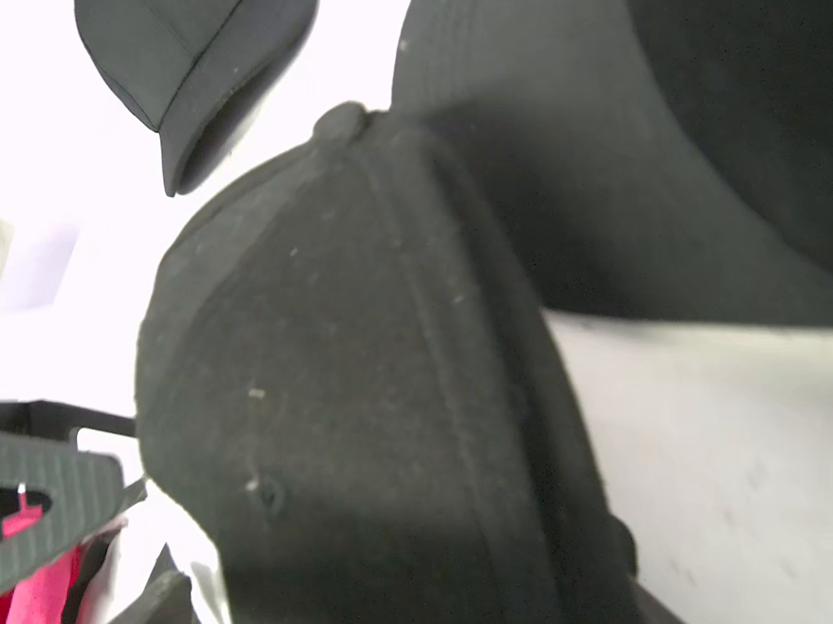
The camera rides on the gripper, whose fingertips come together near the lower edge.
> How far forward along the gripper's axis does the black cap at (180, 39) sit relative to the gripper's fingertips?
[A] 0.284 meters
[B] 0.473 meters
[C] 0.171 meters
A
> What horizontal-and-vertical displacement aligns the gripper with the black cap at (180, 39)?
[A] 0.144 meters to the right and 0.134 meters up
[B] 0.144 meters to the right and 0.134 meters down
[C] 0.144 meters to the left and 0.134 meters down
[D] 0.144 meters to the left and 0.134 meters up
D
